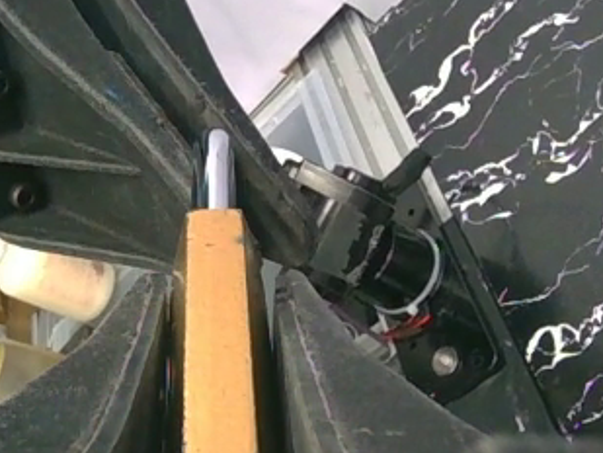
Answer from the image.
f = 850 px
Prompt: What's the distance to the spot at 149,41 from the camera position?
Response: 0.185 m.

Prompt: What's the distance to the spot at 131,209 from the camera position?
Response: 0.192 m.

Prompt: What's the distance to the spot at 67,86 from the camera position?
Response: 0.173 m.

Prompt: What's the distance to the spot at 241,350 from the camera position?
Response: 0.108 m.

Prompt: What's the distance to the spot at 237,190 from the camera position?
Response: 0.175 m.

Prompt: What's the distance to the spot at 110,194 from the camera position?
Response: 0.195 m.

